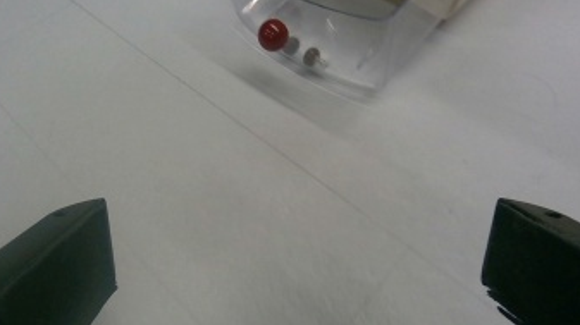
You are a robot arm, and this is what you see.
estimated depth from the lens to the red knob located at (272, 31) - 20.2cm.
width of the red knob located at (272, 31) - 1.6cm.
